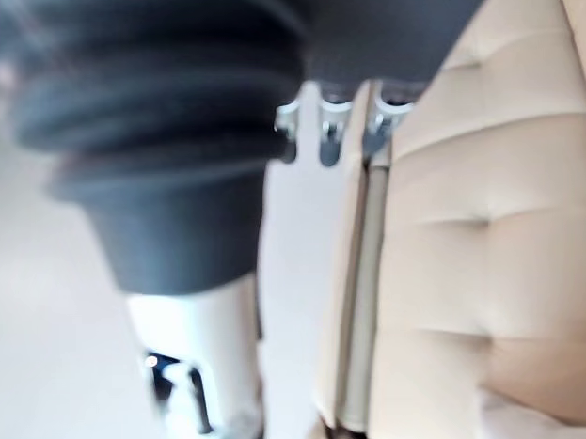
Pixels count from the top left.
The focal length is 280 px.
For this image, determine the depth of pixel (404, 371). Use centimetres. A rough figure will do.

50 centimetres

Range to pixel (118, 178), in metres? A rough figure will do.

0.08 metres

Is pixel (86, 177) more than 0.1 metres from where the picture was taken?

no

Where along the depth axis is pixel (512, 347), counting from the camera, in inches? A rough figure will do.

17 inches

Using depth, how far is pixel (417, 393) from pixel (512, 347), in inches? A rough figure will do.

7 inches

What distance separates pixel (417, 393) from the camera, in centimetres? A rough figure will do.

48 centimetres

